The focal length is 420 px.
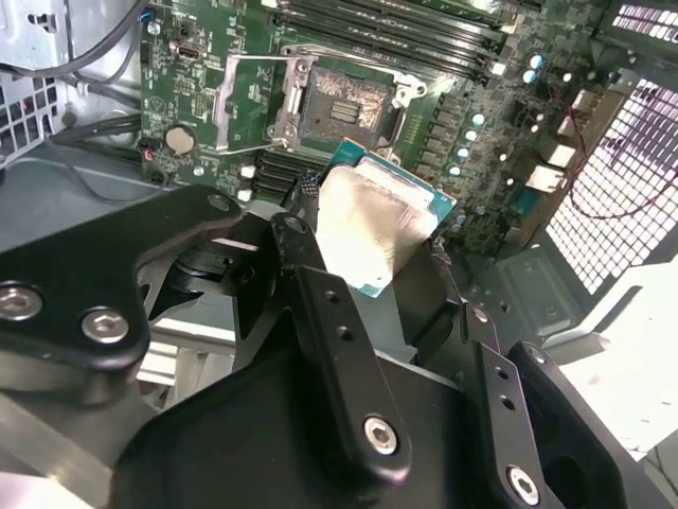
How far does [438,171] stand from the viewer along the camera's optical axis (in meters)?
0.326

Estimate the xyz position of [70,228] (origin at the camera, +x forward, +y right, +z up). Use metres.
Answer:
(0.073, -0.047, 0.004)

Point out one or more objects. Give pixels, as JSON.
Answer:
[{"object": "cpu cover", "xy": [226, 103]}]

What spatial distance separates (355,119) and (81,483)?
279 mm

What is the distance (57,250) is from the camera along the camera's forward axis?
0.068 meters

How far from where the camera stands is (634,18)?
234 millimetres

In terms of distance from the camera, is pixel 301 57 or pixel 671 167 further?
pixel 301 57

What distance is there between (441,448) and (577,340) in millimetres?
207

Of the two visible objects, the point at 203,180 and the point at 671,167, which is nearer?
the point at 671,167

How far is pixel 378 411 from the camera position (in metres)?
0.065

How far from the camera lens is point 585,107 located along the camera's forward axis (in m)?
0.280

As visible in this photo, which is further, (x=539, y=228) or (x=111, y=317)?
(x=539, y=228)

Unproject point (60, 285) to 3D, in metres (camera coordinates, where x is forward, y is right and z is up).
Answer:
(0.062, -0.041, -0.005)

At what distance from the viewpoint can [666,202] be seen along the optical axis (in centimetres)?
21.3

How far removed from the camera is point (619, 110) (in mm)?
260

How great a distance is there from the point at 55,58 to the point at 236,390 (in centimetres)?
22.4

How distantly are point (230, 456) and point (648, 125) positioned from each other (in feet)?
0.918

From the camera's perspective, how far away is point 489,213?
13.65 inches
